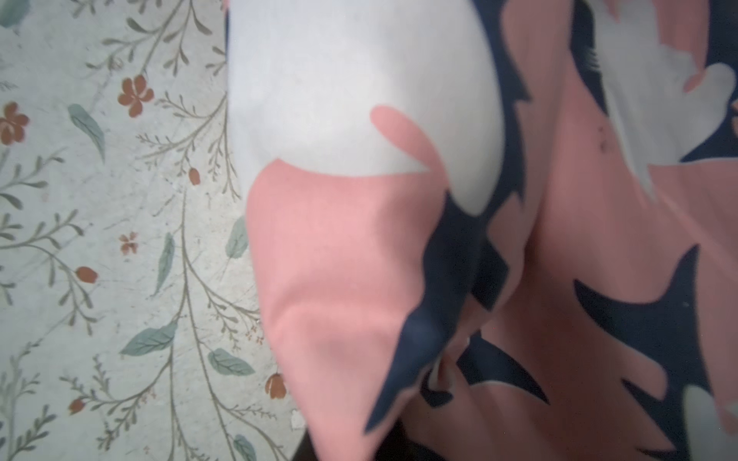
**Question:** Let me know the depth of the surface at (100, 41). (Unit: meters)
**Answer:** I'd estimate 0.133 meters.

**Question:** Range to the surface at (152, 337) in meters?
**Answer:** Somewhere near 0.136 meters.

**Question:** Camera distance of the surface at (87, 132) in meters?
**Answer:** I'd say 0.134 meters.

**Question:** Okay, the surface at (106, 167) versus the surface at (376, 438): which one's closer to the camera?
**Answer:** The surface at (376, 438) is closer to the camera.

